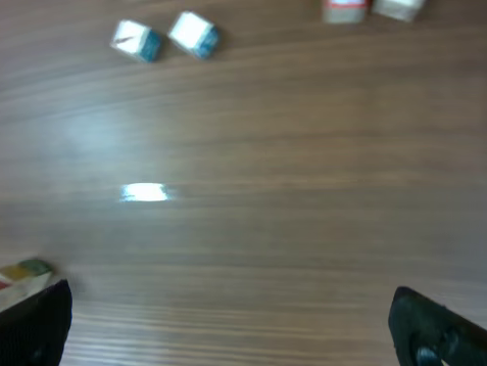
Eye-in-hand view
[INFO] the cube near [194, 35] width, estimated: 4.7 centimeters
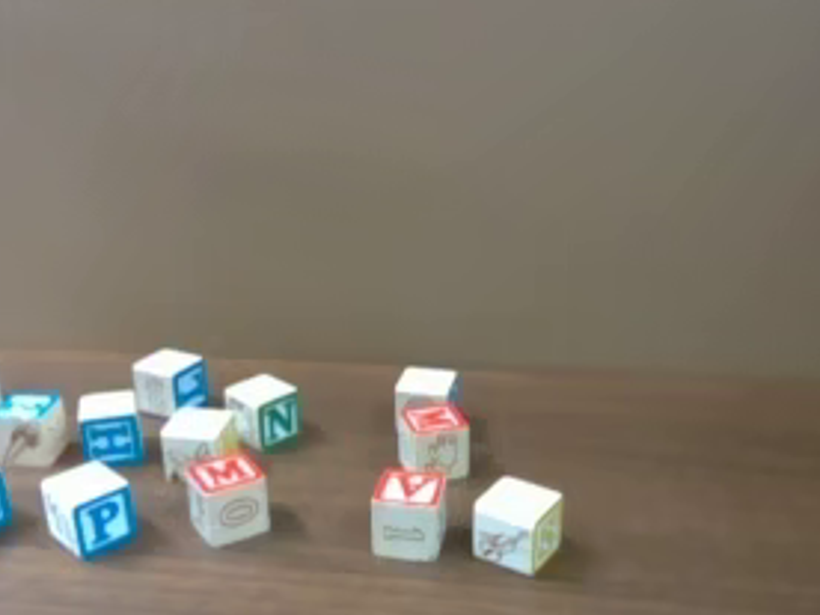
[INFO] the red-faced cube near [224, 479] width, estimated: 3.4 centimeters
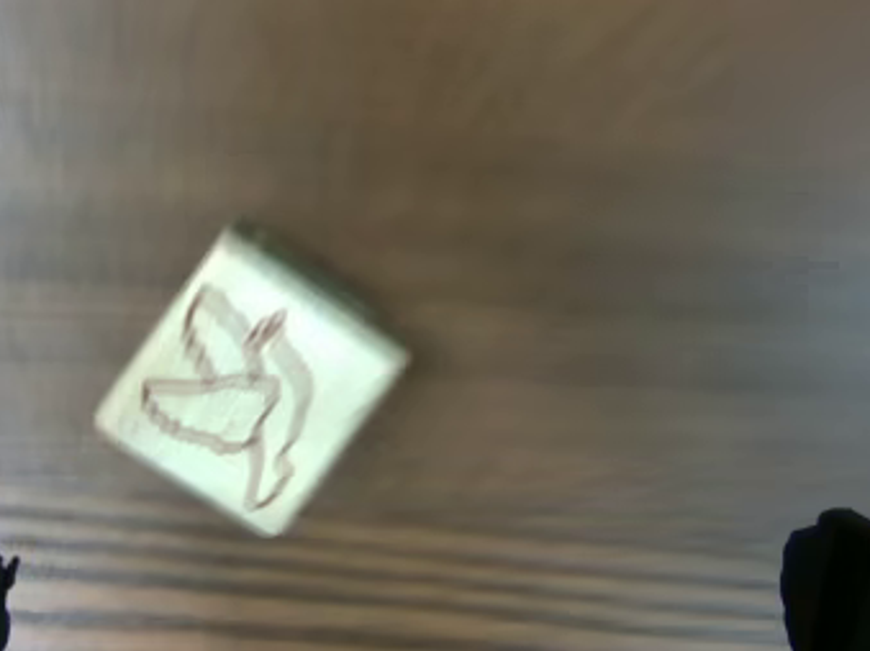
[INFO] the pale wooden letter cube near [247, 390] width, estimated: 2.7 centimeters
